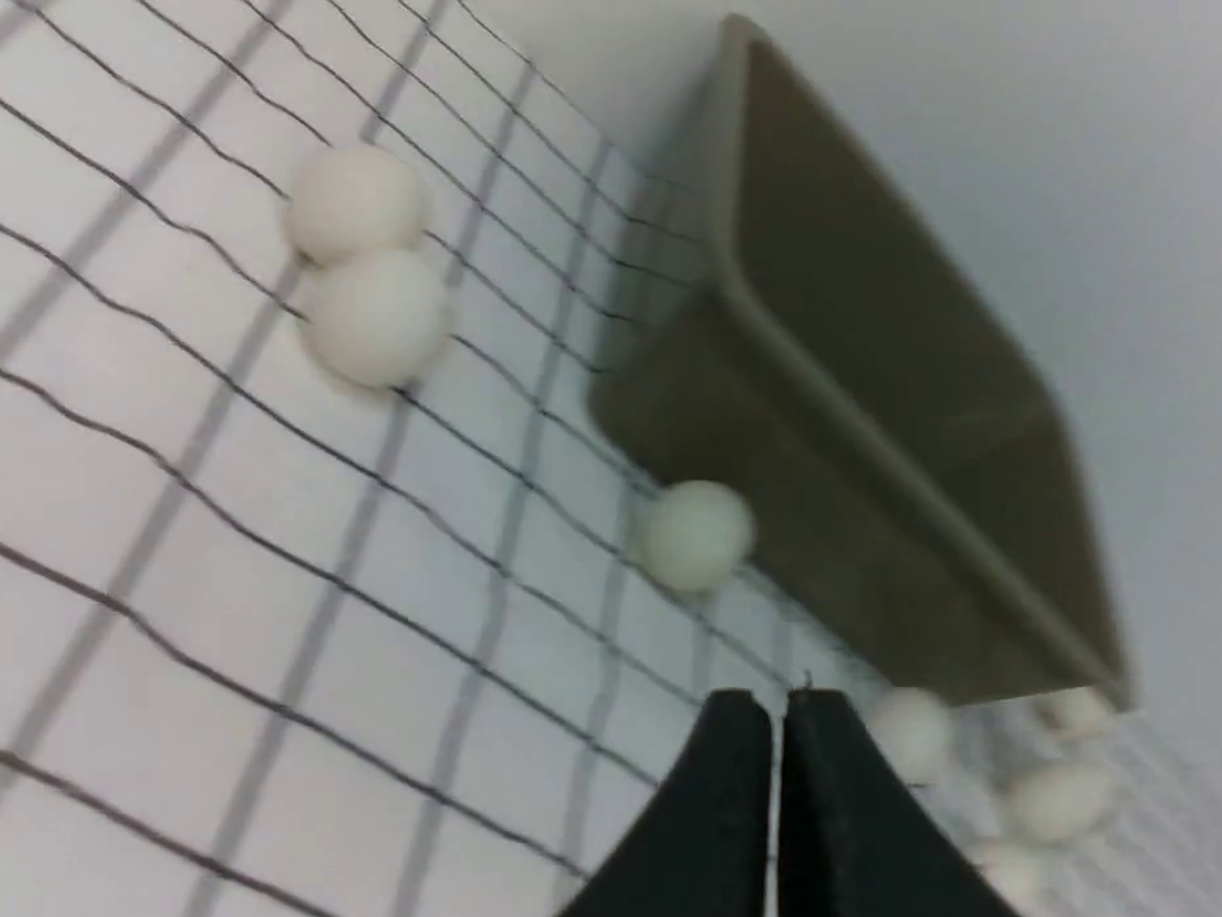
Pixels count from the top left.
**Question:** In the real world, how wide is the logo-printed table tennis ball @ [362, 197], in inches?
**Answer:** Best guess: 1.7 inches.

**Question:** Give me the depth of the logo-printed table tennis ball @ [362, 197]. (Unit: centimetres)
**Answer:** About 36.4 centimetres.

